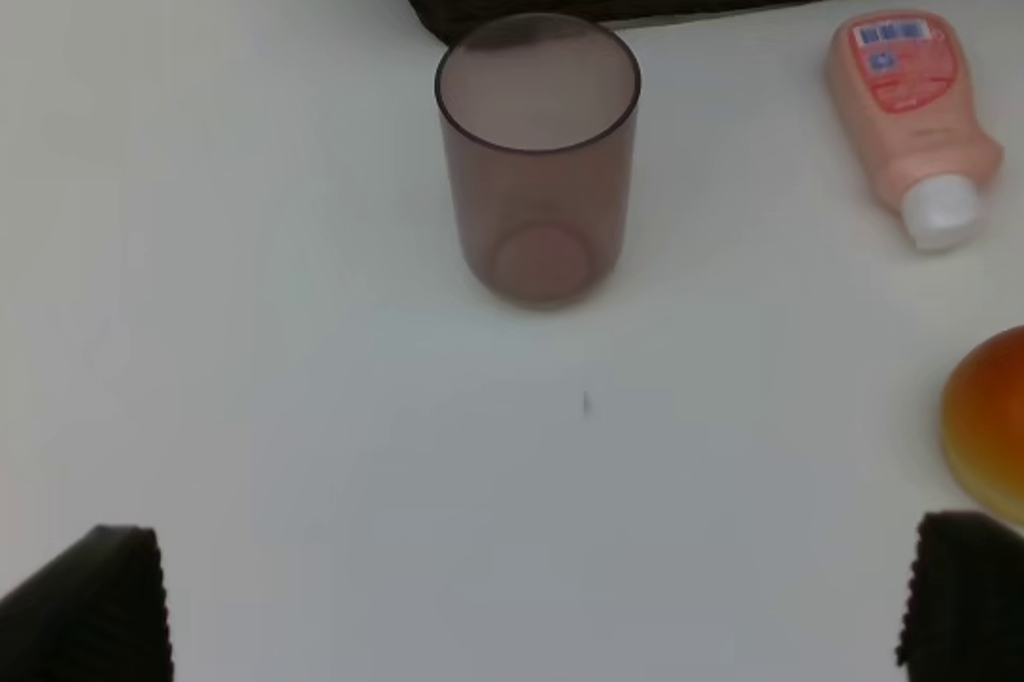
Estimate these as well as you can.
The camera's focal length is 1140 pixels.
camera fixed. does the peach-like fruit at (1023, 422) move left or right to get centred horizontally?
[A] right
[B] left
B
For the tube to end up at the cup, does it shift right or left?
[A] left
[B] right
A
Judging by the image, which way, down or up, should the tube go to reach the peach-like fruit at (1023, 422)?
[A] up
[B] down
B
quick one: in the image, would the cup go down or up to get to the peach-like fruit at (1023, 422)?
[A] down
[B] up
A
